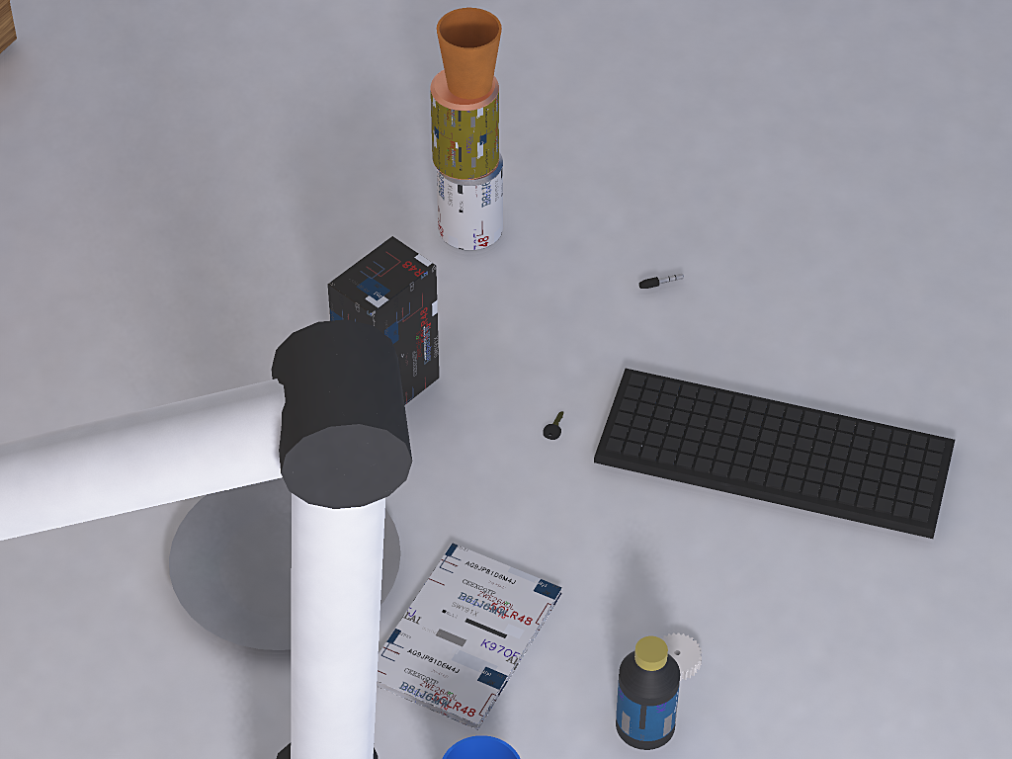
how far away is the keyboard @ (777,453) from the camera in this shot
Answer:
About 2.51 meters
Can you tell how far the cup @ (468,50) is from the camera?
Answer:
About 2.51 meters
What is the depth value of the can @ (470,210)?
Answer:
About 2.67 meters
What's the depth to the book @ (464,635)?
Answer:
About 2.36 meters
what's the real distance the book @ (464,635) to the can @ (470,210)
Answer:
About 0.54 meters
